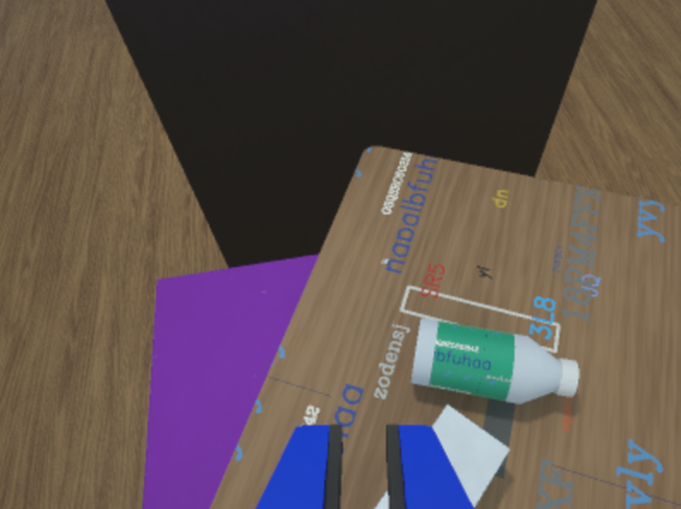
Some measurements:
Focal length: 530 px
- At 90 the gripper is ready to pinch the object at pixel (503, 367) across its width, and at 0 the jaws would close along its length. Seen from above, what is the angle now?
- 12 degrees
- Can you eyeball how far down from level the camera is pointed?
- 56 degrees
